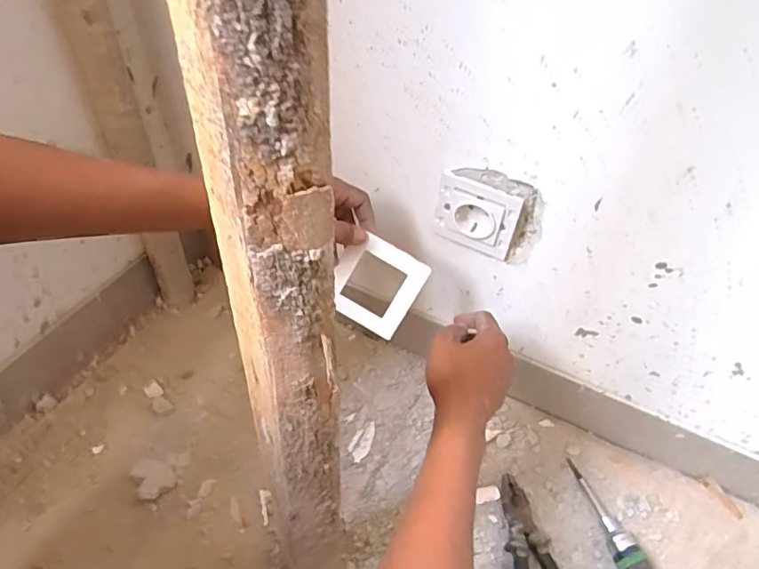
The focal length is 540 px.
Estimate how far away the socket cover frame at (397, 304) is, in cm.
54.5
